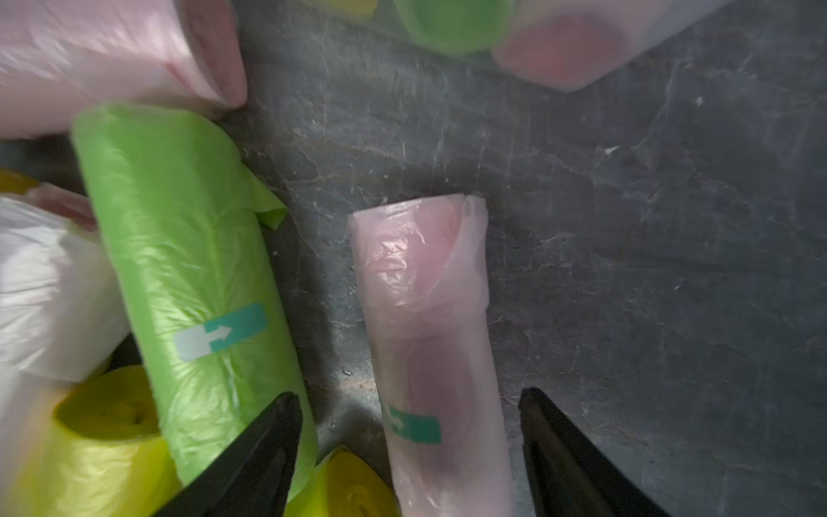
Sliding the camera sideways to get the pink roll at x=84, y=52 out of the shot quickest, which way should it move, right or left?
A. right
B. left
A. right
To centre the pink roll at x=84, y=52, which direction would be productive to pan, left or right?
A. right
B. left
B. left
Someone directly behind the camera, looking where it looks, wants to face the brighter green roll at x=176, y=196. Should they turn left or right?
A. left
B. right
A. left
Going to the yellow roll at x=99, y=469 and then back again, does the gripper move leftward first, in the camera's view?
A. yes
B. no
A. yes
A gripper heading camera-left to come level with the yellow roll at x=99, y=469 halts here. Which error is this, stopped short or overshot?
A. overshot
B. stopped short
B. stopped short
